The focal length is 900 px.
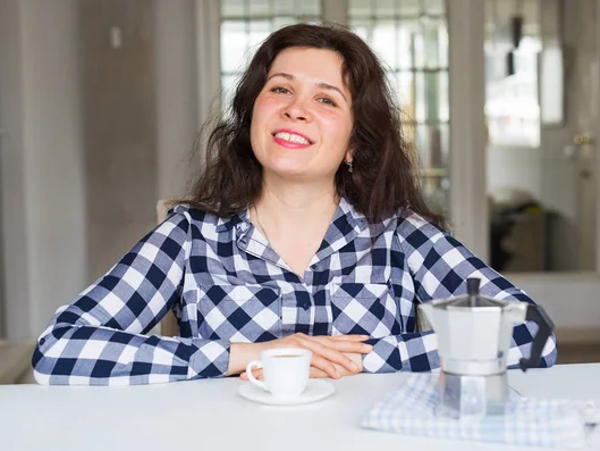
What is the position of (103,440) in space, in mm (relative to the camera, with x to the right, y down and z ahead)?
(-218, 238, 1001)

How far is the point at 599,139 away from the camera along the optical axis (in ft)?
15.8

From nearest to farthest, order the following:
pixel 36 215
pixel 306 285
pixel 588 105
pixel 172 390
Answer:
pixel 172 390, pixel 306 285, pixel 36 215, pixel 588 105

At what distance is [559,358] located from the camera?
4.22 meters

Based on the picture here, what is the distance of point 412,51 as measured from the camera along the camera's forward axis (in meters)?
4.60

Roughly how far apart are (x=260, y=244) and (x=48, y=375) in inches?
19.6

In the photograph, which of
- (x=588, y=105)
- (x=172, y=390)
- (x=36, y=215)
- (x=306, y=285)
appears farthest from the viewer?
(x=588, y=105)

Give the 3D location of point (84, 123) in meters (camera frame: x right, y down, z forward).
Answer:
(-1.01, -0.48, 4.22)

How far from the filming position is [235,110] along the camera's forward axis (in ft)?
6.32

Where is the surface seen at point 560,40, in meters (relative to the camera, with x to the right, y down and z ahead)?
(1.38, -0.98, 4.78)

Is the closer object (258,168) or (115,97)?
(258,168)

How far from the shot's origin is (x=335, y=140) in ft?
5.64

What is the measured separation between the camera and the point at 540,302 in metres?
4.91

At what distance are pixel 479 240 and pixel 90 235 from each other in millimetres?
1996

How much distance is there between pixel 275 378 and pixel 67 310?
49 centimetres

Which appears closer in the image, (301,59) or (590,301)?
(301,59)

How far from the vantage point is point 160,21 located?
4449 millimetres

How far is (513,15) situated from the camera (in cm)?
475

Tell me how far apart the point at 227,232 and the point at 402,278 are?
348 millimetres

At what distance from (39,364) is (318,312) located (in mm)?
519

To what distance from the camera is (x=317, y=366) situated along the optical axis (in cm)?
136

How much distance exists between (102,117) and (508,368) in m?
3.16

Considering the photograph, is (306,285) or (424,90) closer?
(306,285)
